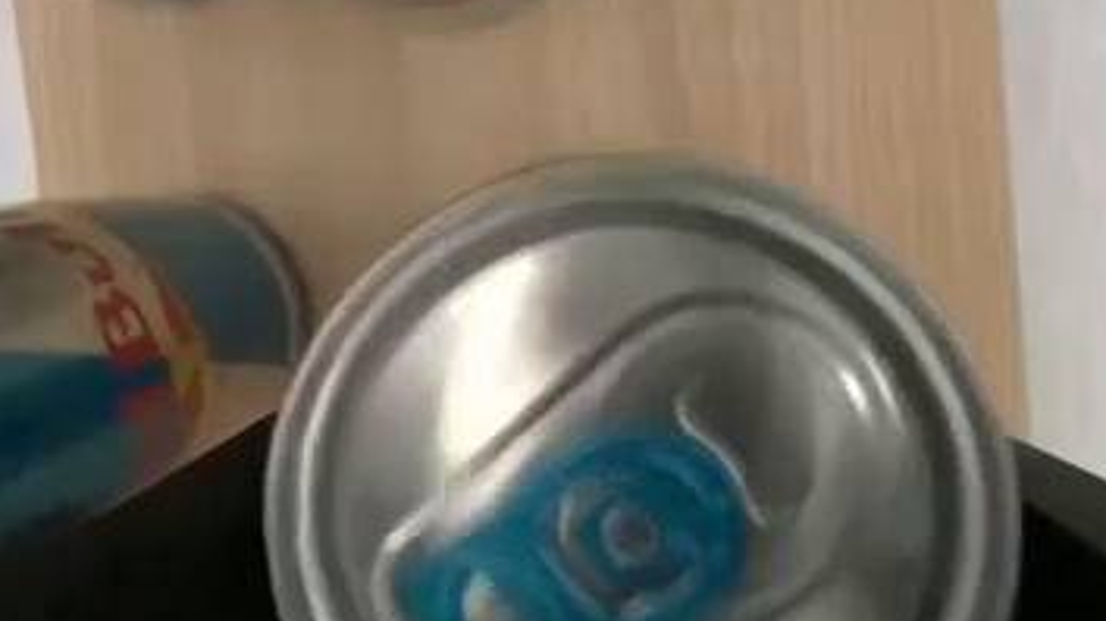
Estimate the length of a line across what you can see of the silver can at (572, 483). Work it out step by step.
True size ≈ 5.1 cm
Opposite edges: (271, 481), (1013, 486)
Size in pixels = √((1013 − 271)² + (486 − 481)²) = 742 px
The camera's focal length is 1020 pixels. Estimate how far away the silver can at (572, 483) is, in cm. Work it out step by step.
Depth = focal length × true size / size in pixels = 1020 × 5.1 / 742 = 7.0 cm
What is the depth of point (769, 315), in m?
0.069
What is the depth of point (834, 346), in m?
0.069
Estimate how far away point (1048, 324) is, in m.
0.236
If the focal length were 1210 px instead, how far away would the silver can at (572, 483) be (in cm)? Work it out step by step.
Depth = focal length × true size / size in pixels = 1210 × 5.1 / 742 = 8.3 cm
